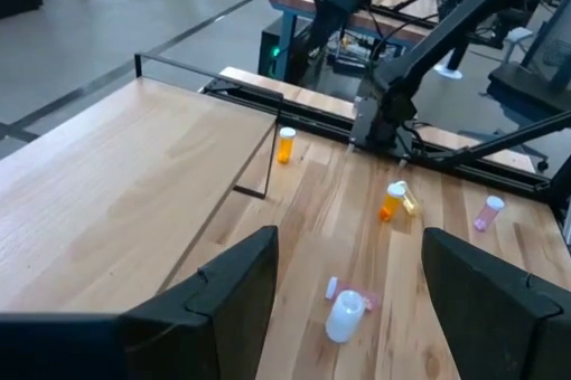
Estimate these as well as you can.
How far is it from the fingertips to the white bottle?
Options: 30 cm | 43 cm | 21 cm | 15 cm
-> 30 cm
